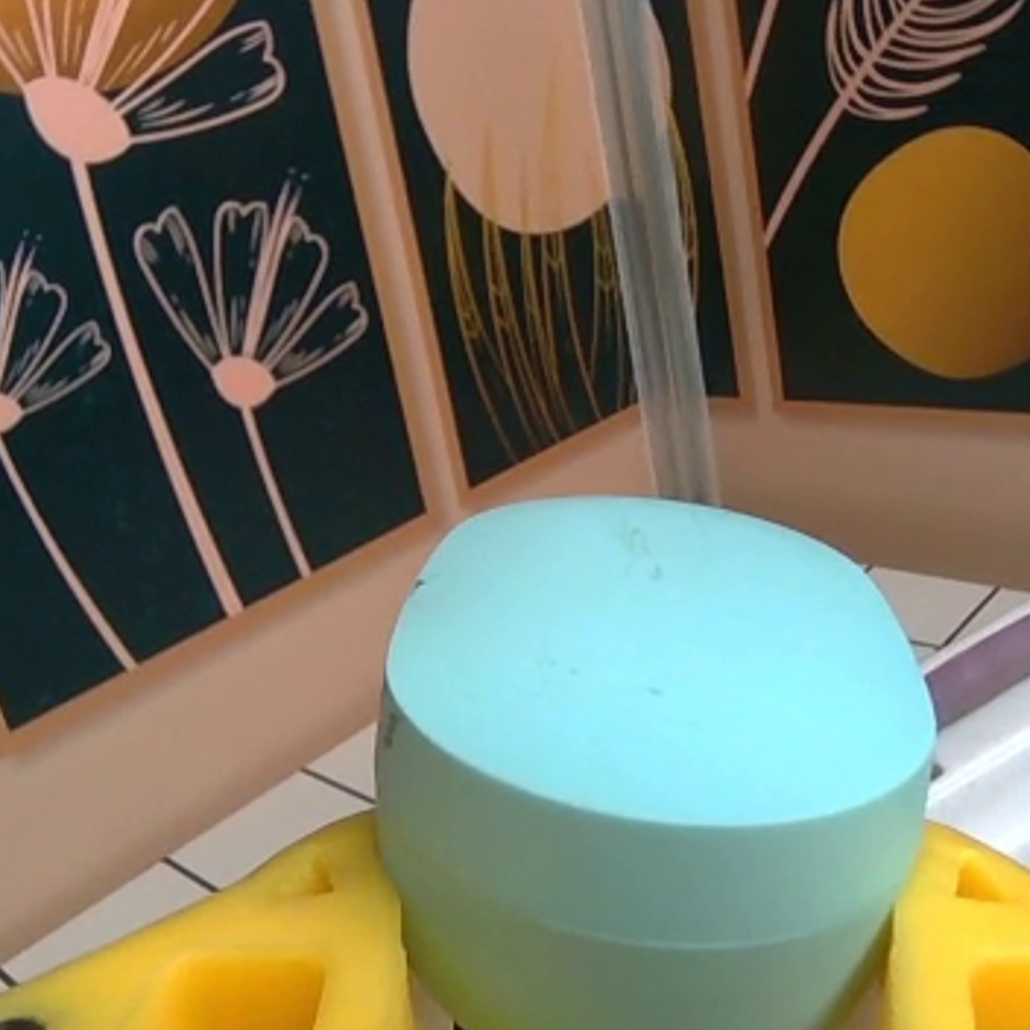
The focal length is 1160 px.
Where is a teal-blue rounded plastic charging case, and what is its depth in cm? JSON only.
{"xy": [659, 732], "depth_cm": 7.1}
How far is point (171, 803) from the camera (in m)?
0.69
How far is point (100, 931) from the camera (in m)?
0.62
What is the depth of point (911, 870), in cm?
7.7
